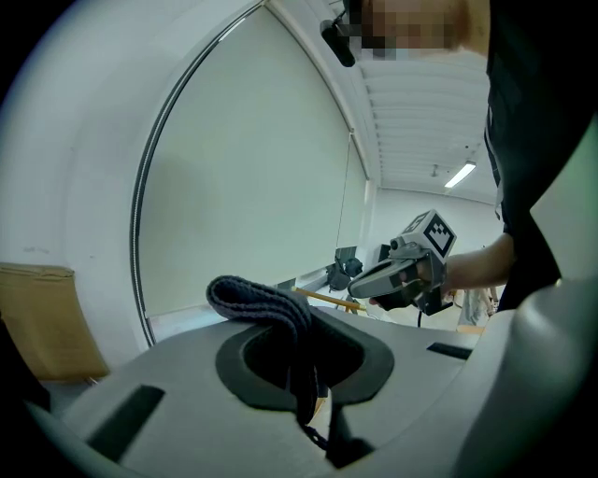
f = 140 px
Input: Find the distance between the surface at (x=386, y=274) and the camera.
Output: 18.4 cm
Input: The surface at (x=375, y=214) — depth?
Output: 367.2 cm
Input: What distance separates the surface at (x=379, y=246) from the camera?
Output: 355.7 cm
